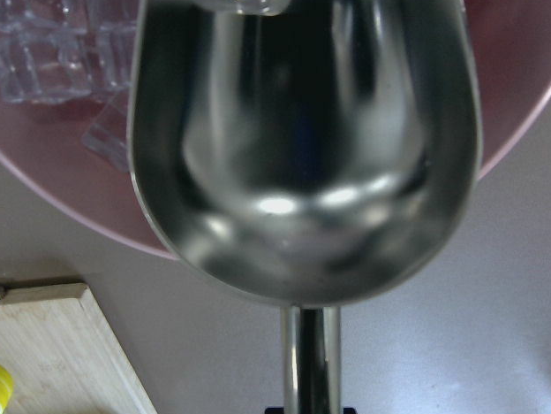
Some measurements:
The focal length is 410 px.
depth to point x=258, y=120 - 12.8 centimeters
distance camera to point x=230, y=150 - 12.7 centimeters
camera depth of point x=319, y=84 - 12.8 centimeters
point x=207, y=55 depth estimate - 12.5 centimeters
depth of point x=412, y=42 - 12.4 centimeters
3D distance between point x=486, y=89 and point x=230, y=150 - 9.7 centimeters
